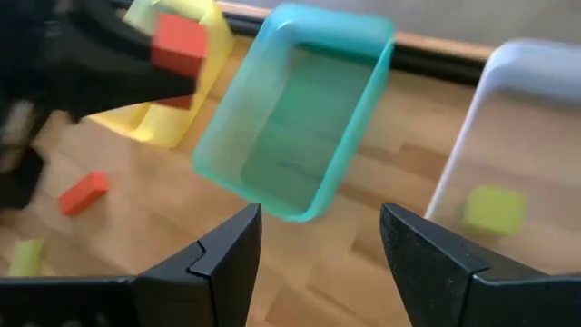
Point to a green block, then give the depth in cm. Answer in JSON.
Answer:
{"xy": [495, 209], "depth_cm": 21.1}

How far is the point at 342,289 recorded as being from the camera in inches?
10.20

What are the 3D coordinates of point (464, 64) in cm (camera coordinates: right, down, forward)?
(15.5, -9.2, 26.9)

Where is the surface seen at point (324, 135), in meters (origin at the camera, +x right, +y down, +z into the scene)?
(0.030, -0.030, 0.309)

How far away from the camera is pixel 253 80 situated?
30.8 centimetres

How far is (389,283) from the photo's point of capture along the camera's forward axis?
0.249 metres

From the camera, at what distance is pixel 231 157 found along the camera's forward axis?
1.018ft

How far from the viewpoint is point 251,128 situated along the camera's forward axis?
0.323 m

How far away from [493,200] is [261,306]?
216 mm

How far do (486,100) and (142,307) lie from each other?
308 millimetres

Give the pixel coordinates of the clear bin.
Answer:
(508, 173)

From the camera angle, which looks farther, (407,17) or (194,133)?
(194,133)

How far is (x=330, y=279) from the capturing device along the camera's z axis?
0.264 metres

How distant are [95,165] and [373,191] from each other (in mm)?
376

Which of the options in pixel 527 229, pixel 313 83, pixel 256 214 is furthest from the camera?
pixel 313 83

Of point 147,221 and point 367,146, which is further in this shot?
point 147,221

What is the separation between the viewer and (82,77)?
0.157 m

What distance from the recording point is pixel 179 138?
0.365 m

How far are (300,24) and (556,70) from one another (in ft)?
0.725
